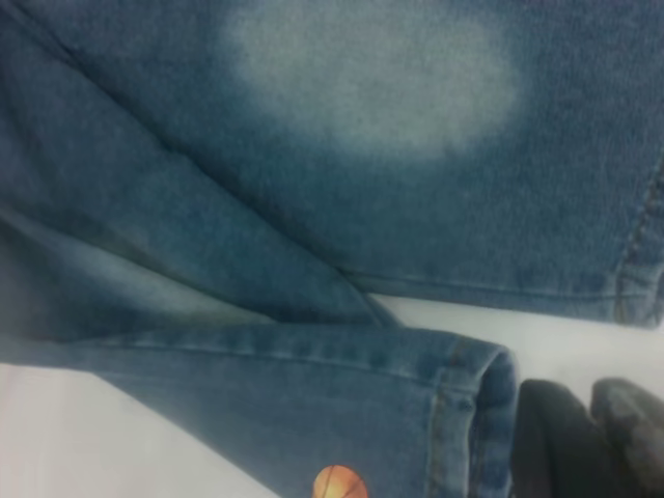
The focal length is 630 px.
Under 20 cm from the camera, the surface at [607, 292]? no
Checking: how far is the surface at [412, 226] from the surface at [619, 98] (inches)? Somewhere around 4.8 in.
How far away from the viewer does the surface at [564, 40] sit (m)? Maybe 0.333 m.
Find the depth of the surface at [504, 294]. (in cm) About 32.2 cm.
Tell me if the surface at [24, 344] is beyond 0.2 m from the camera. yes
